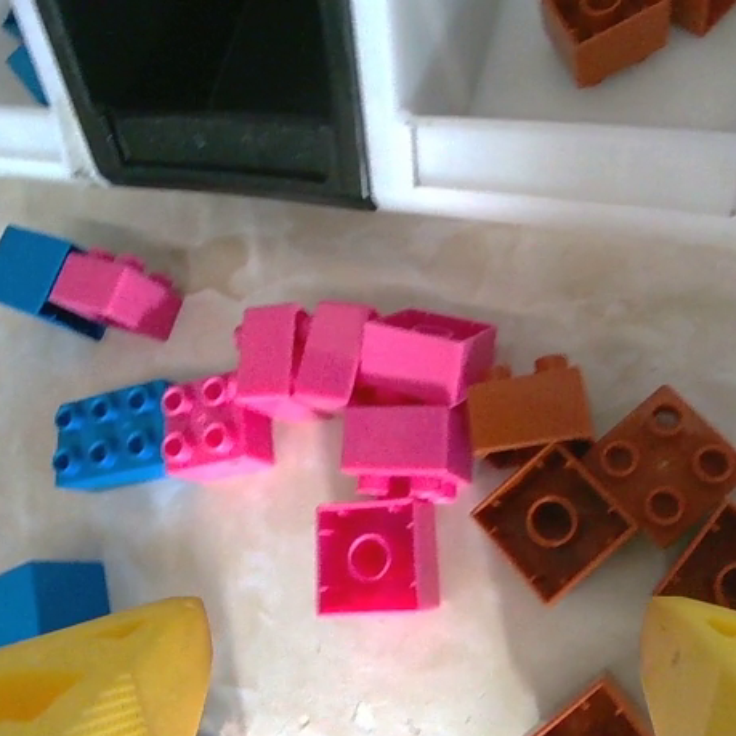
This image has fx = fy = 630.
If the arm must stay on the far side of the blue brick located at <42, 597> from the pink brick located at <377, 545>, which side of the blue brick located at <42, 597> should it be on, right or left? Left.
If a laser pointer held at the pink brick located at <377, 545> put its dot on the blue brick located at <42, 597>, in which direction across the image was it shining, left or right? Left.
